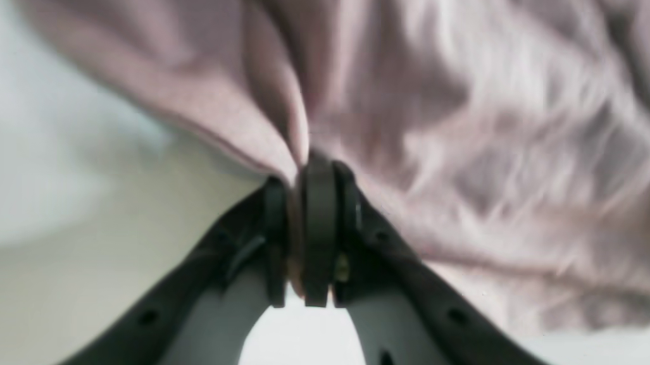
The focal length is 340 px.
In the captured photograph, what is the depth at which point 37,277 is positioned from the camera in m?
0.089

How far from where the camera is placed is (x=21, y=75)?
8.7cm

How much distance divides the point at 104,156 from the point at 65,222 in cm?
2.1

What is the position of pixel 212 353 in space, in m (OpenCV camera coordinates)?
(-0.024, 0.036, 0.070)

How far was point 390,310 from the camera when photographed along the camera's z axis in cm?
7.3

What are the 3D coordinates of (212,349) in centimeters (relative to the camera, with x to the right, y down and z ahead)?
(-2.4, 3.5, 7.0)

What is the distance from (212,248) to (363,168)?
0.070 m

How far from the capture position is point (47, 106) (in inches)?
3.51

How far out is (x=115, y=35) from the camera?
0.315ft

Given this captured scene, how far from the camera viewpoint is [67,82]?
3.59 inches

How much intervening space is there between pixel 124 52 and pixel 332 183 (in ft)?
0.231

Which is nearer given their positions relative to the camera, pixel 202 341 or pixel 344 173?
pixel 202 341

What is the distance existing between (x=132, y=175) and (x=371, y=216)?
0.069 metres

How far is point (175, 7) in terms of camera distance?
103mm

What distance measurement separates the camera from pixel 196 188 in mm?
104

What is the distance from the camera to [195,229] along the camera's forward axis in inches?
4.10

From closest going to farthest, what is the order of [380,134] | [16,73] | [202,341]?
[202,341], [16,73], [380,134]

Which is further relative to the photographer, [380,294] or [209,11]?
[209,11]

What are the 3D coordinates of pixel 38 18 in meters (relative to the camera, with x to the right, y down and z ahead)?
(-0.075, -0.043, 0.088)

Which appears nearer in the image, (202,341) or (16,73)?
(202,341)

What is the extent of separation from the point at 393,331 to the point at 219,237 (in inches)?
1.77

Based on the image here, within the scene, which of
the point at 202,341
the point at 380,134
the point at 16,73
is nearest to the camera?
the point at 202,341
